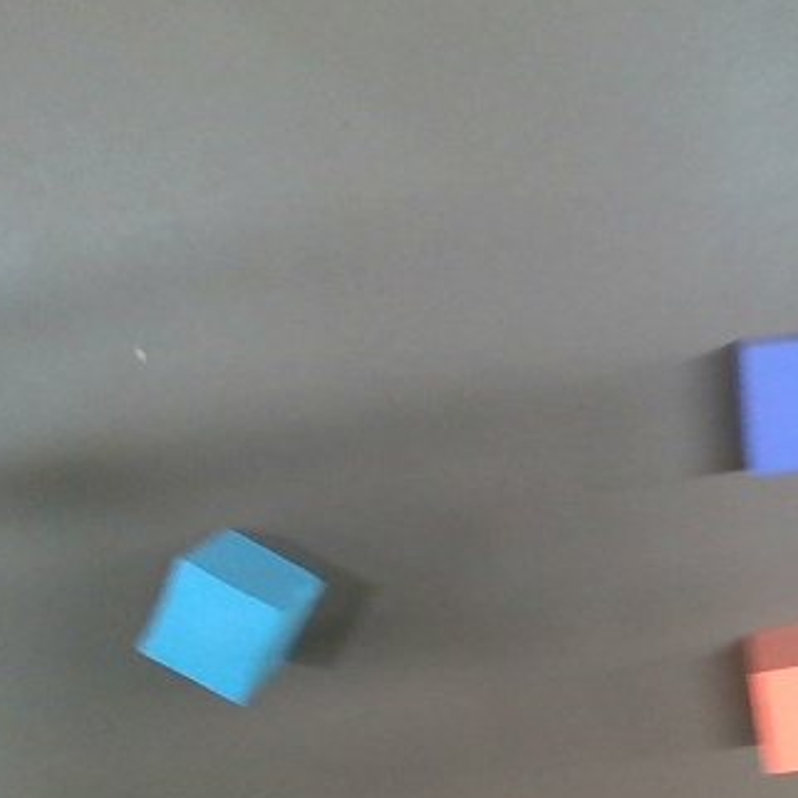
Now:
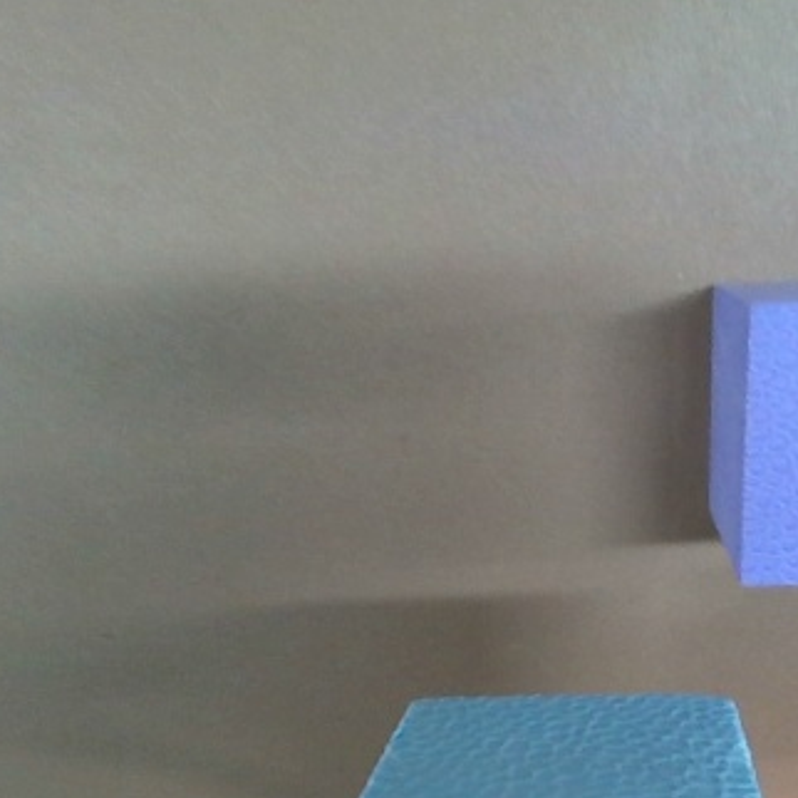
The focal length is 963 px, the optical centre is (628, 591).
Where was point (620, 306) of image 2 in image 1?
[701, 345]
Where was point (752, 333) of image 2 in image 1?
[755, 351]
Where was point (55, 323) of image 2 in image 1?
[433, 377]
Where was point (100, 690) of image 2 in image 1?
[446, 564]
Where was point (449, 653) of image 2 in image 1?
[624, 532]
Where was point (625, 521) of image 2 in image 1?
[711, 454]
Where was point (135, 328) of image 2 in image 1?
[470, 377]
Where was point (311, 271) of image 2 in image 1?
[552, 342]
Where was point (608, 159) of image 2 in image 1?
[690, 277]
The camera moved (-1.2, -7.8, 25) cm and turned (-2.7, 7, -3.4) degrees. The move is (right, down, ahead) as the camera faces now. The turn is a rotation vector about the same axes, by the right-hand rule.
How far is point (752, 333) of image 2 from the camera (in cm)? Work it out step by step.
Same point in image 1: (755, 351)
Lens distortion: small
Corrected for the turn = (755, 351) rotated by (2.7, -7, 3.4) degrees = (653, 309)
Parallax in x = 653 - 752 = -99 px
Pixels from centre = 653 - 628 = 25 px
Depth = (focal length * move right - pixels from centre * move ahead) / parallax = (963 * (-1.2) - 25 * 25) / (-99) = (-1155.6 - 625) / (-99) = -1780.6 / (-99) = 18.0 cm
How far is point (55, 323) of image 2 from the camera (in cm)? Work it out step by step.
Same point in image 1: (433, 377)
Lens distortion: small
Corrected for the turn = (433, 377) rotated by (2.7, -7, 3.4) degrees = (319, 306)
Parallax in x = 319 - 55 = 264 px
Pixels from centre = 319 - 628 = -309 px
Depth = (focal length * move right - pixels from centre * move ahead) / parallax = (963 * (-1.2) - (-309) * 25) / 264 = (-1155.6 - (-7725)) / 264 = 6569.4 / 264 = 24.9 cm
